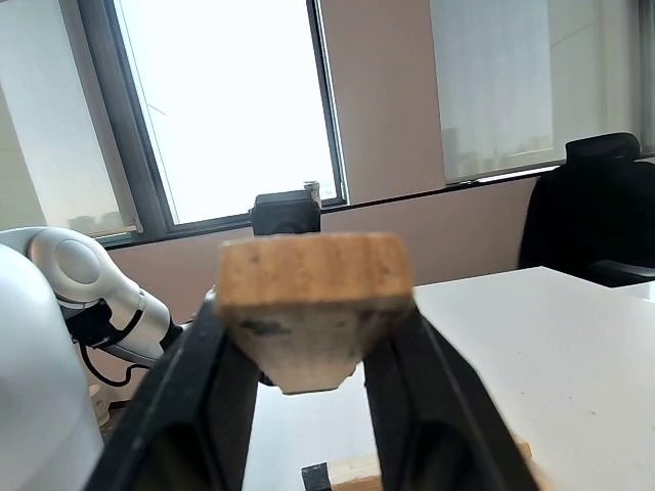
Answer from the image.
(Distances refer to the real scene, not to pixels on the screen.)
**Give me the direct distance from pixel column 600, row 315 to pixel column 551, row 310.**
I'd say 73 mm.

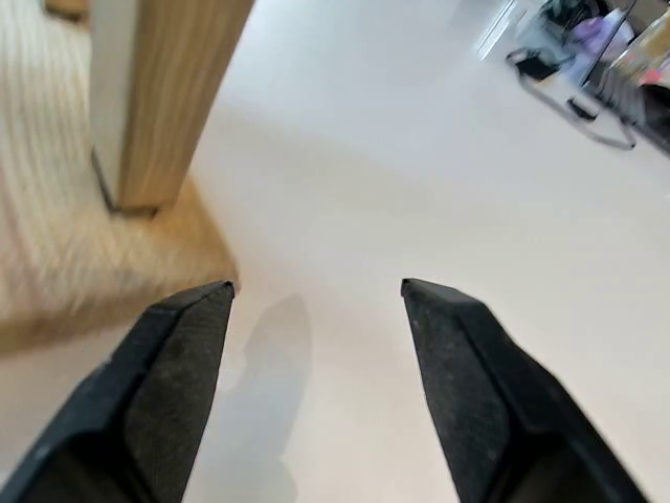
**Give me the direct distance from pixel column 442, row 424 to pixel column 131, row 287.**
I'd say 101 mm.

